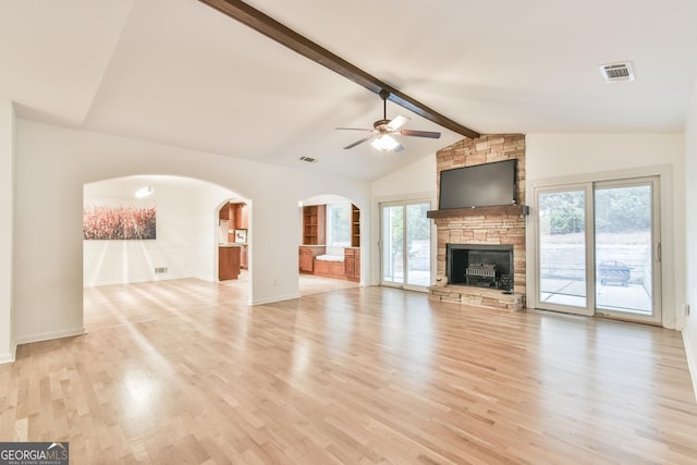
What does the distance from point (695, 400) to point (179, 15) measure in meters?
5.19

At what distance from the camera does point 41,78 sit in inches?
117

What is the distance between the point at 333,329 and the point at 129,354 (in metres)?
2.44

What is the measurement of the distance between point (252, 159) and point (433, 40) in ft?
13.5

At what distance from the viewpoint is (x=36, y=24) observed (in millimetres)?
2240

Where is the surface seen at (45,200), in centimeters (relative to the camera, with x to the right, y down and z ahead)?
(-384, -40, 410)

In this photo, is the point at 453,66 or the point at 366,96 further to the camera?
the point at 366,96

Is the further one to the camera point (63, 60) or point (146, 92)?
point (146, 92)

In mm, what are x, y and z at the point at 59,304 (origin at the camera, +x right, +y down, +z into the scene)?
(-3740, 930, 4188)

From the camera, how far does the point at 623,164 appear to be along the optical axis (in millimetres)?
4922

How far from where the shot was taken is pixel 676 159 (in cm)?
450

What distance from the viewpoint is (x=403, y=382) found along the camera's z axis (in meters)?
2.91

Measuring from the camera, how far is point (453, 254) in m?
6.96

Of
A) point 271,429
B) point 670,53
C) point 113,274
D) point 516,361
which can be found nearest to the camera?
point 271,429

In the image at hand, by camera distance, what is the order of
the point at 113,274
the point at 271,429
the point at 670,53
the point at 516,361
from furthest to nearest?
the point at 113,274
the point at 516,361
the point at 670,53
the point at 271,429

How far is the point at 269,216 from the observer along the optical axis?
644 centimetres

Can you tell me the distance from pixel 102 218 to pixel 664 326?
38.2ft

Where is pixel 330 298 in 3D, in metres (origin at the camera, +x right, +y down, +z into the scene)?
(-0.38, 1.39, 6.79)

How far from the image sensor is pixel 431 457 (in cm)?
192

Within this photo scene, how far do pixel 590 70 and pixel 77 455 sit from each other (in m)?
5.01

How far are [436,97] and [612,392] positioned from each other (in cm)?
374

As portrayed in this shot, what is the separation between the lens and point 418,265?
7.60 metres

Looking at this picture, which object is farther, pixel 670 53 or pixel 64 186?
pixel 64 186
